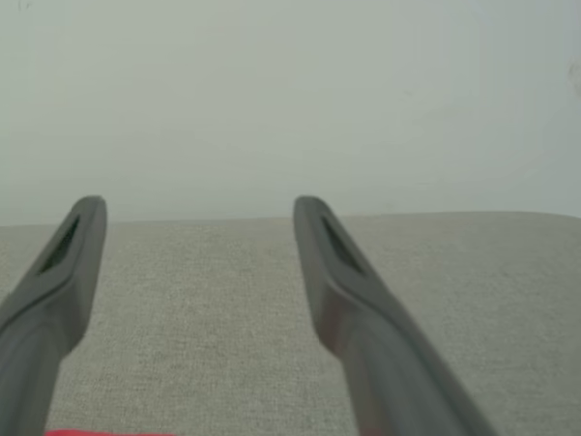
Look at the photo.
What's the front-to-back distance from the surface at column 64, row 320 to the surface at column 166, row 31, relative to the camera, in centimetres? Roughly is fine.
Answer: 51 cm
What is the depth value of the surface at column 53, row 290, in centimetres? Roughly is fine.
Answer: 8 cm
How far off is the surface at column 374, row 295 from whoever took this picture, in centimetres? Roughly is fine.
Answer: 9 cm
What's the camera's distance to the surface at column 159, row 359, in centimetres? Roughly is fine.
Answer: 32 cm
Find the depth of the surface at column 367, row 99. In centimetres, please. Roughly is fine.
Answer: 65 cm
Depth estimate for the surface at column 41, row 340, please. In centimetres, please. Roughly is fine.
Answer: 7 cm
